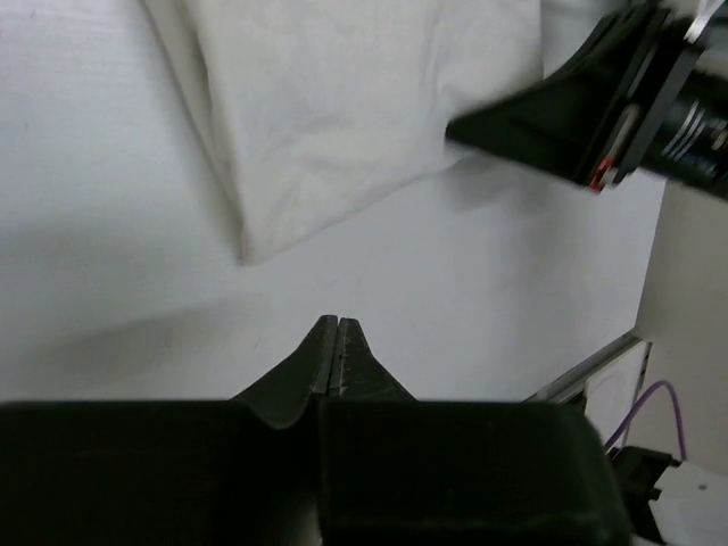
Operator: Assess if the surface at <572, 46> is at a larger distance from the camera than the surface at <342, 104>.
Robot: Yes.
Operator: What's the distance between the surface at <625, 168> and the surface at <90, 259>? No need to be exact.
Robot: Roughly 29 centimeters.
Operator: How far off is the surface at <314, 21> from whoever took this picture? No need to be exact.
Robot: Roughly 22 centimeters.
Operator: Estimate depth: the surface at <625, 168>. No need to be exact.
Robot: Roughly 26 centimeters.
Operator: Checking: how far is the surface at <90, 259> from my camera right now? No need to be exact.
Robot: Roughly 19 centimeters.
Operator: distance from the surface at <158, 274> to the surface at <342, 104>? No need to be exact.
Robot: Roughly 13 centimeters.
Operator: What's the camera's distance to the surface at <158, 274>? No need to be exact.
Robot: Roughly 21 centimeters.
